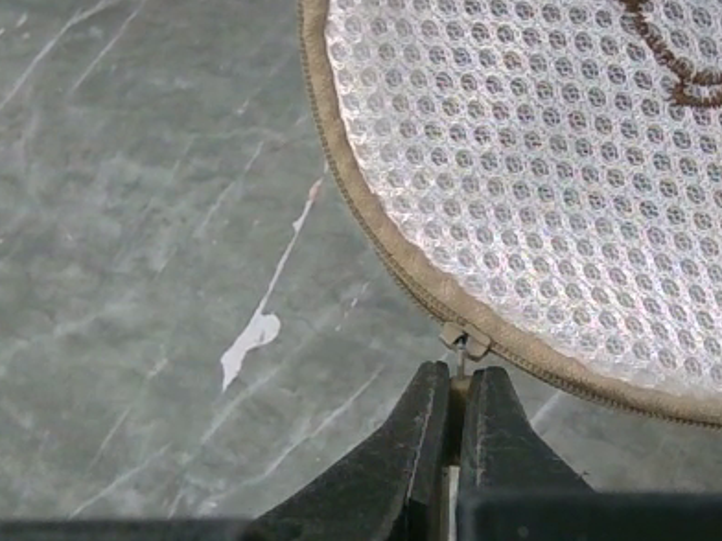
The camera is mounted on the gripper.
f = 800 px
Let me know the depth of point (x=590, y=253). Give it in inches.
Approximately 5.5 in.
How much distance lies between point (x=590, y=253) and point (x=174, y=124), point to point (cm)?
I get 25.2 cm.
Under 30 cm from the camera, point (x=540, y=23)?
Yes.
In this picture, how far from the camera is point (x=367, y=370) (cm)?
Depth: 28.6 cm.
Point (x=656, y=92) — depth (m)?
Roughly 0.135 m.
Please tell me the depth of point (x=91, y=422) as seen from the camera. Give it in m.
Looks like 0.335 m.
